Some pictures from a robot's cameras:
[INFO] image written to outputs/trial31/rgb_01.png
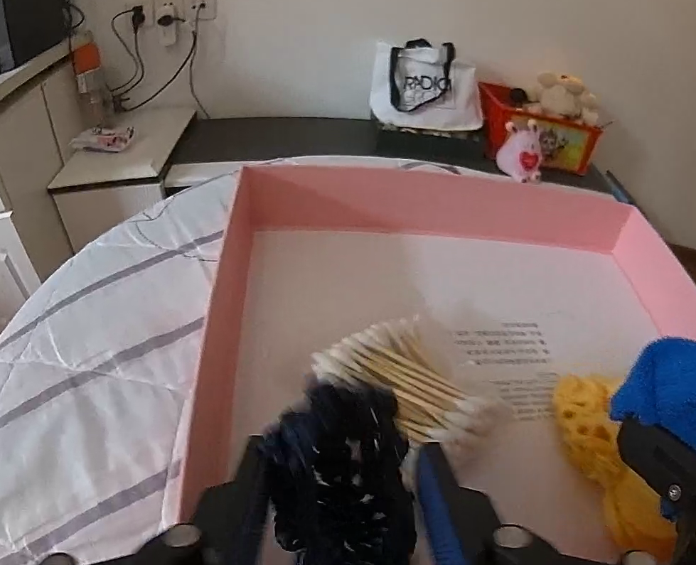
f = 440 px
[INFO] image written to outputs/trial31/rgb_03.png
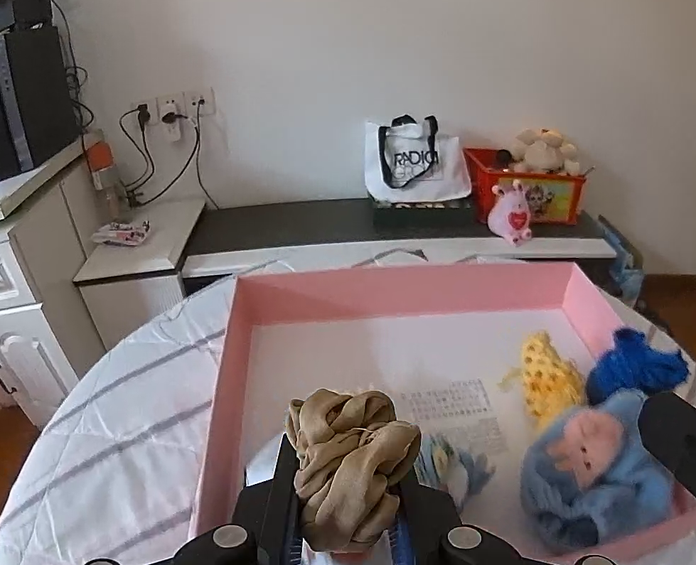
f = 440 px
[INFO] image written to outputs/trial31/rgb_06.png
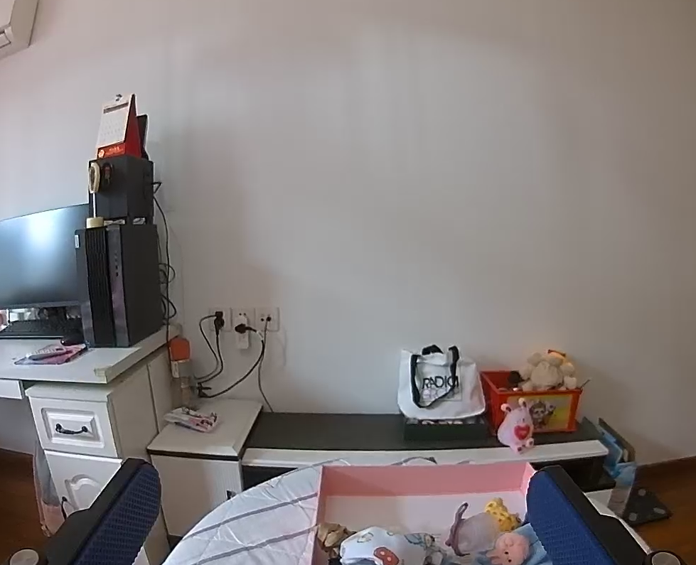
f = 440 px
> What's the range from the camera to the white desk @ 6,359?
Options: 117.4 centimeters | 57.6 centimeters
117.4 centimeters
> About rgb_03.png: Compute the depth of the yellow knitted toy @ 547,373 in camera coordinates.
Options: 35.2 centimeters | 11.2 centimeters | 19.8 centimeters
35.2 centimeters
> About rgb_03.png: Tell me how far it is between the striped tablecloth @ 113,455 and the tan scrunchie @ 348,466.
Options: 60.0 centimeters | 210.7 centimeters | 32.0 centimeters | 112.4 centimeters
32.0 centimeters
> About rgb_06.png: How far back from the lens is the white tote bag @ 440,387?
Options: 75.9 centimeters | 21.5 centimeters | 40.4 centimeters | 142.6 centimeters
142.6 centimeters
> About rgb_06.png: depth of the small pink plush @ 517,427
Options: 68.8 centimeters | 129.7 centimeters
129.7 centimeters
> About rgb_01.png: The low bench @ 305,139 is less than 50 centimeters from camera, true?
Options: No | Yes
No
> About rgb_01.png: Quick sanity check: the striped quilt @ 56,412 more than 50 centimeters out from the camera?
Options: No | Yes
No
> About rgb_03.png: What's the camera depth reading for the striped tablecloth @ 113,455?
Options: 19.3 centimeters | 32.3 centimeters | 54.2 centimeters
32.3 centimeters
